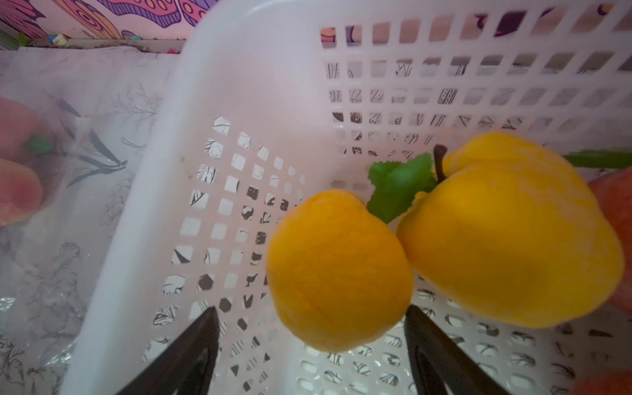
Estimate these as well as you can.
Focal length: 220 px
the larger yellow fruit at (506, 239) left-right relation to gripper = Right
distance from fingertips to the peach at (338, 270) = 0.027 m
